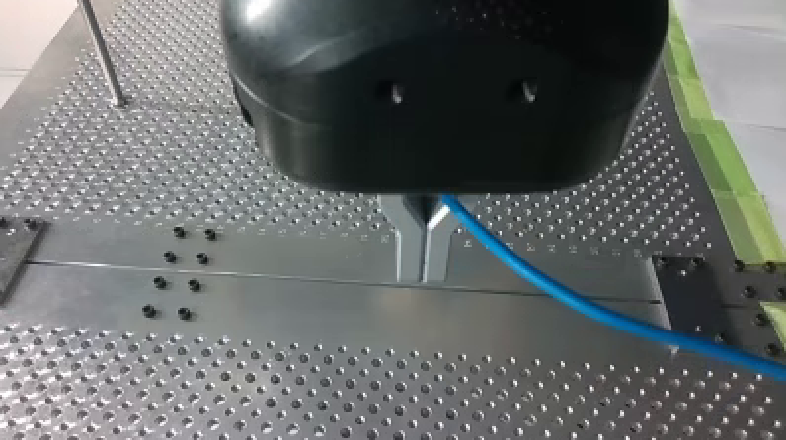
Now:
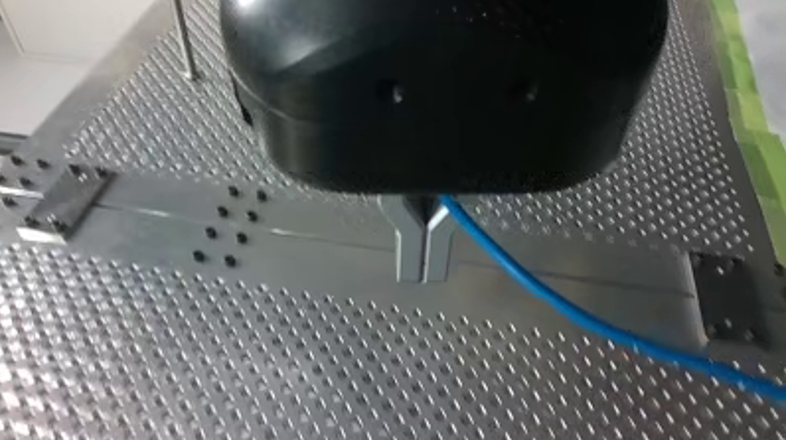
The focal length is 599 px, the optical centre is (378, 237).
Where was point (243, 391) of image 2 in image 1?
out of view
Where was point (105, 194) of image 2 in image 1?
[38, 248]
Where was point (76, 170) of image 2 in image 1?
[1, 223]
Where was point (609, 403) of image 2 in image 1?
[591, 428]
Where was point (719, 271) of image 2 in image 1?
[682, 273]
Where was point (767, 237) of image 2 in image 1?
[723, 232]
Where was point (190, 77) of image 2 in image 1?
[117, 103]
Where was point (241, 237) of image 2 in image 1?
[194, 285]
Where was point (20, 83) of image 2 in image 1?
out of view
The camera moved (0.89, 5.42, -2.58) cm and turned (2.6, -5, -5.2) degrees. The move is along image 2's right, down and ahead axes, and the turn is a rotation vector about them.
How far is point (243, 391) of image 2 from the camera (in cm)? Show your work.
Same point in image 1: out of view, so can't triangulate
Depth ≈ 46.7 cm
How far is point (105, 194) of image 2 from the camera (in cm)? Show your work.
Same point in image 1: (38, 248)
Lens distortion: small
Without the rotation = (38, 248) rotated by (-2.6, 5, 5.2) degrees = (103, 247)
Disparity in y = 247 - 194 = 53 px
Pixels from centre = 247 - 237 = 10 px
Depth = (focal length · move down - pixels from centre · move ahead) / disparity = (599 · 5.42 - 10 · (-2.58)) / 53 = (3246.58 - (-25.8)) / 53 = 3272.38 / 53 = 61.7 cm
